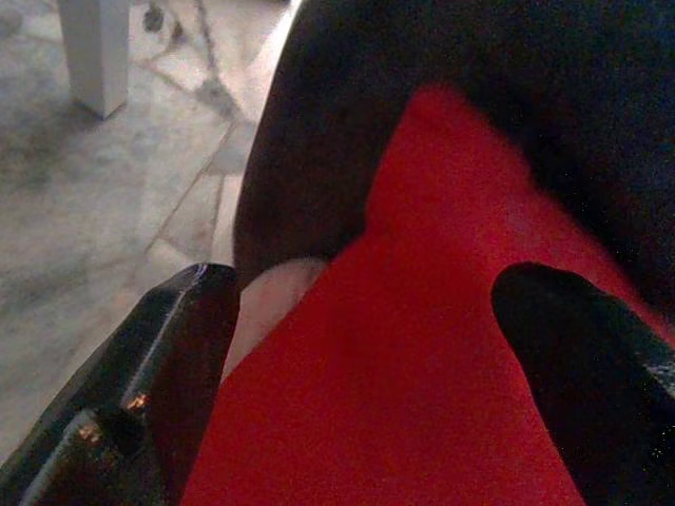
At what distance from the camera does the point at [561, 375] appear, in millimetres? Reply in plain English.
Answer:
The distance between the lens and the point at [561, 375] is 78 mm.
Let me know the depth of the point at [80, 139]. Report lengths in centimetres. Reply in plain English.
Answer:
Relative to the camera, the point at [80, 139] sits at a depth of 55.7 cm.
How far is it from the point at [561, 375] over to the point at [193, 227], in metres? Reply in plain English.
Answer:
The point at [561, 375] and the point at [193, 227] sit about 0.551 m from each other.
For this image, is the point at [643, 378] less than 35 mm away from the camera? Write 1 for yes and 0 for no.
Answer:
0
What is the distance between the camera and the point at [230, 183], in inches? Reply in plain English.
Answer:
Seen from the camera, the point at [230, 183] lies at a depth of 24.1 in.
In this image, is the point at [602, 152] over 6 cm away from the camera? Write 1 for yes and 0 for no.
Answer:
1
